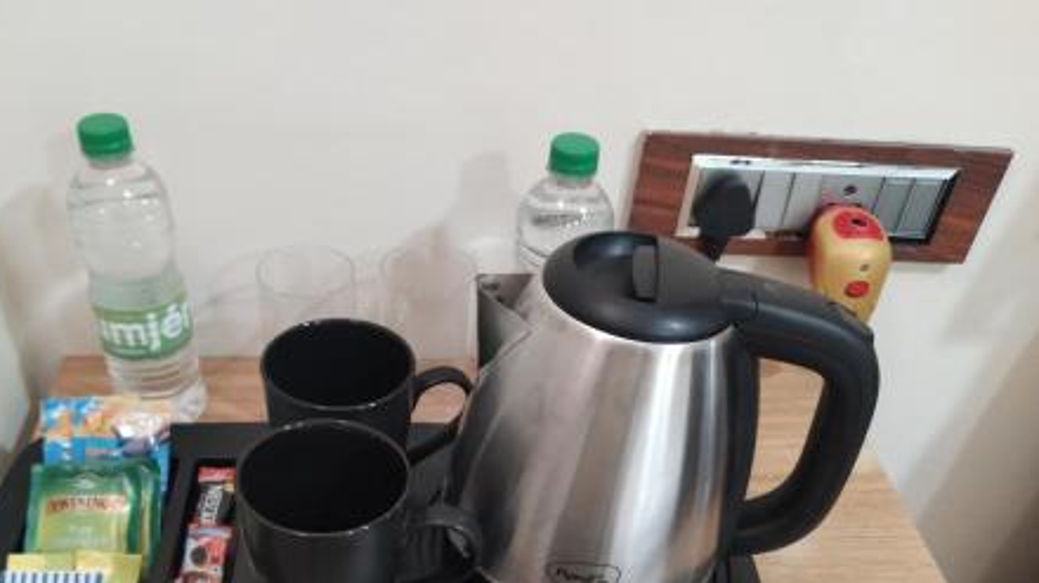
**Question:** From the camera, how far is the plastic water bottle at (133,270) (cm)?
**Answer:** 92.4 cm.

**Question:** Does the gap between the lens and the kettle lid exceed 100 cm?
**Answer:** No.

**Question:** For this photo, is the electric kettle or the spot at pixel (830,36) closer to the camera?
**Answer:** The electric kettle.

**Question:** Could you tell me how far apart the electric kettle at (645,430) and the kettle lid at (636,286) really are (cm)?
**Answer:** 6.4 cm.

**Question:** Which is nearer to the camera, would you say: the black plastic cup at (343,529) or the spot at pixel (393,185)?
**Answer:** The black plastic cup at (343,529).

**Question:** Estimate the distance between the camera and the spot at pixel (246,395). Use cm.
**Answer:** 96.0 cm.

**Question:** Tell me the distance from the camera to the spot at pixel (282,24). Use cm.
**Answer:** 84.7 cm.

